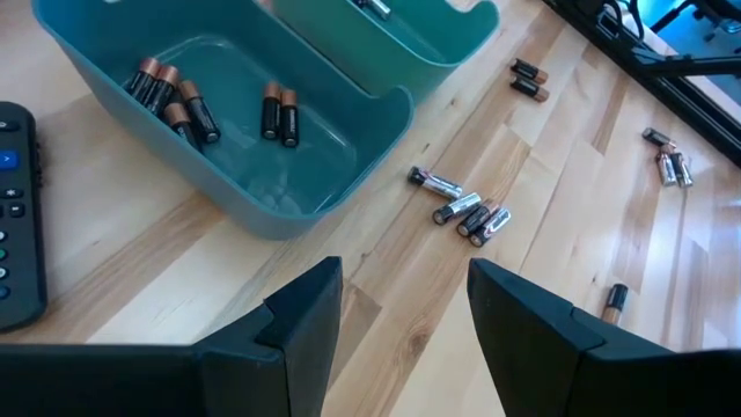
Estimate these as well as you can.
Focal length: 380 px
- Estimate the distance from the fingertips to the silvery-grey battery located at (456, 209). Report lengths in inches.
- Approximately 9.0 inches
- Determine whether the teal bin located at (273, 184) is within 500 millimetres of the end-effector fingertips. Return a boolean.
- True
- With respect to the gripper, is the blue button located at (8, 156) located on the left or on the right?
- Left
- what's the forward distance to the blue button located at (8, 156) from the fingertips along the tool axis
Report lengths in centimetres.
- Approximately 11.2 centimetres
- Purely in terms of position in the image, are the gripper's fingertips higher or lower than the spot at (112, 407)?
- Higher
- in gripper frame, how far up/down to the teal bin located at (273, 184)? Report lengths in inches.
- 0.9 inches down
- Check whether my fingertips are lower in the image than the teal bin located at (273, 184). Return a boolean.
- True
